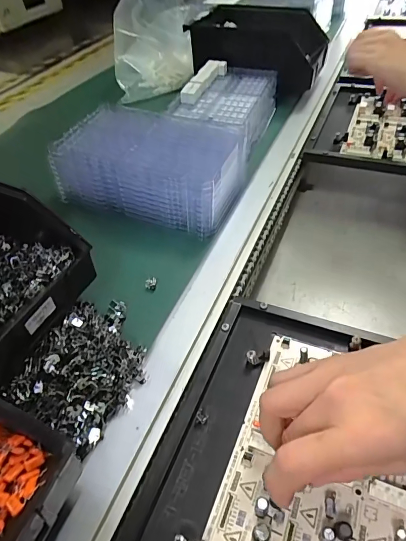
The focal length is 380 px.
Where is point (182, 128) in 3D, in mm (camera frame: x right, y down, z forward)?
(-25, -177, 473)

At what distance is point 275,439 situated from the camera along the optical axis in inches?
9.60

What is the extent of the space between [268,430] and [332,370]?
58 mm

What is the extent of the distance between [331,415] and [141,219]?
1.036 ft

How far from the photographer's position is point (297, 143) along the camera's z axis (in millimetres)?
564

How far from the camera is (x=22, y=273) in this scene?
349 millimetres

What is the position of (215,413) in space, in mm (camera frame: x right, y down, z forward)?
(10, 113, 300)

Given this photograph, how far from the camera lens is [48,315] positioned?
0.31 meters

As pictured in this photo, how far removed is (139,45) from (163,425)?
63.7 cm

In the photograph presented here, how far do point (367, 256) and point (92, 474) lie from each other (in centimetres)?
45.8

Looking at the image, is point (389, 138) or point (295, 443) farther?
point (389, 138)

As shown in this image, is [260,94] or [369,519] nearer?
[369,519]

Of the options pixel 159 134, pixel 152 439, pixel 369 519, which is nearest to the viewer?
pixel 369 519

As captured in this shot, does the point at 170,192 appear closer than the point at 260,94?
Yes

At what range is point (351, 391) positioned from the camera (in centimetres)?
20.5

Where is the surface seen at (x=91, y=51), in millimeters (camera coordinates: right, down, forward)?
(-666, -1306, 2264)

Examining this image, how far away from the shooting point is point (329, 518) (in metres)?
0.25

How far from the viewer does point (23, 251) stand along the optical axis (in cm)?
36.2

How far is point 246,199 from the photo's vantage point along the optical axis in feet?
1.55

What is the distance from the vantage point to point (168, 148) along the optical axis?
0.43 m

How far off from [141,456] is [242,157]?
0.35 m

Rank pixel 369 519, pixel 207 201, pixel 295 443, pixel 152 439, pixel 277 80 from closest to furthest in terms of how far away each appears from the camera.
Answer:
pixel 295 443 < pixel 369 519 < pixel 152 439 < pixel 207 201 < pixel 277 80

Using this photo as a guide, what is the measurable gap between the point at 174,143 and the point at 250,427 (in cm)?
31.6
